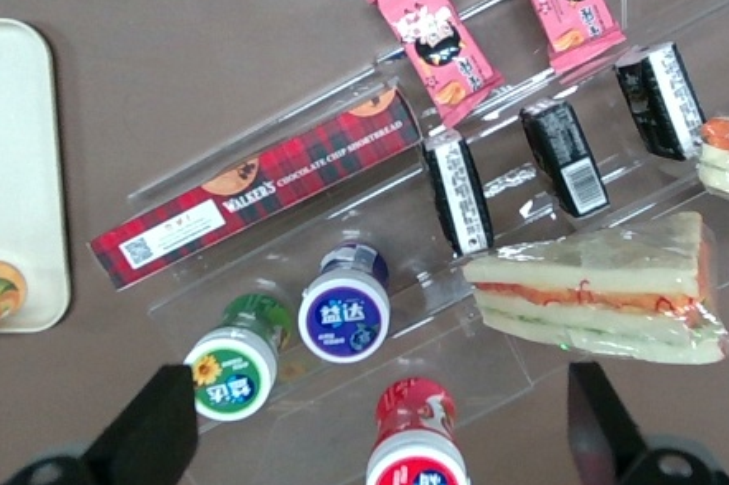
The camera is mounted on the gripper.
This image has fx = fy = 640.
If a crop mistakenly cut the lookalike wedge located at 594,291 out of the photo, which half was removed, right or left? right
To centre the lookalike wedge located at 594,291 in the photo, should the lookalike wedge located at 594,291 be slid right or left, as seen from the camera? left
